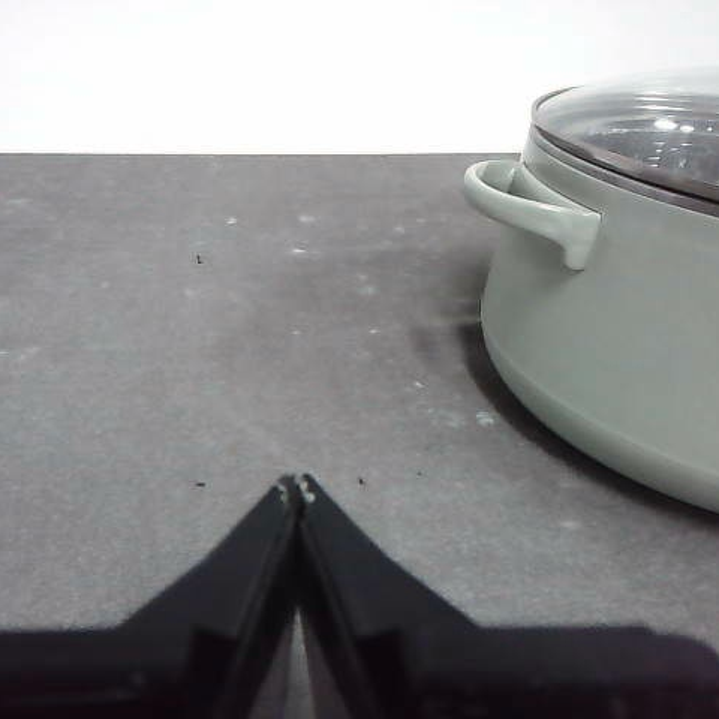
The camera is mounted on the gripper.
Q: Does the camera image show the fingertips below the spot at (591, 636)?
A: No.
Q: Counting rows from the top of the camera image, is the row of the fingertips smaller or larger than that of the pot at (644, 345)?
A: Larger.
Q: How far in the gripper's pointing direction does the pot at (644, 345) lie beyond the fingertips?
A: 14 cm.
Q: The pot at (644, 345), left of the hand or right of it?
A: Right.
